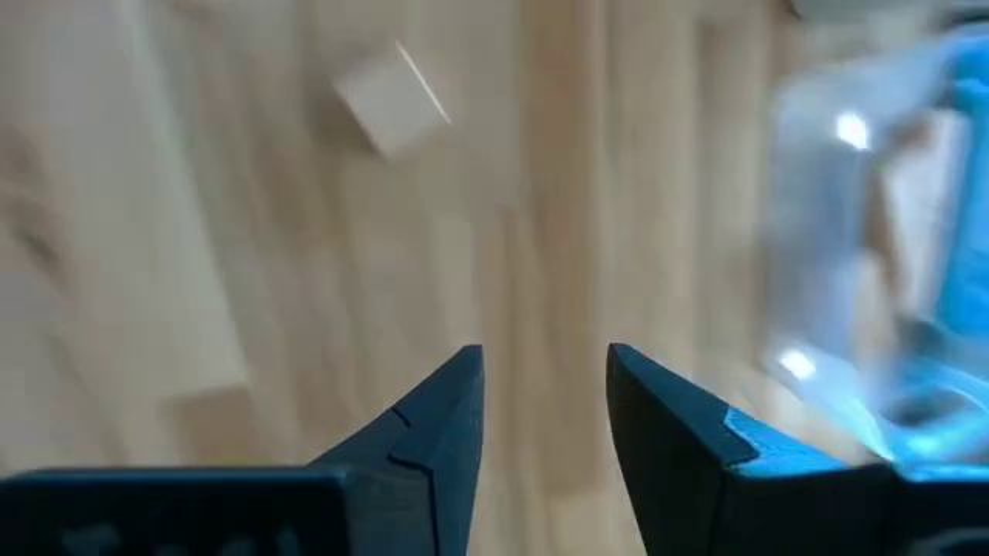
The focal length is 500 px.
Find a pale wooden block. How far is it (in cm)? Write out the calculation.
Pixel: (387, 93)
Edges: (358, 123), (423, 81)
Apparent span = √((423 - 358)² + (123 - 81)²) = 77 px
Real span ≈ 3.1 cm
Distance from the camera = focal length × real span / apparent span = 500 × 3.1 / 77 = 20.1 cm
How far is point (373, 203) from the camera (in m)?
0.21
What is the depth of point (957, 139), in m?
0.29
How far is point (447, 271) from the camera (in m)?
0.23
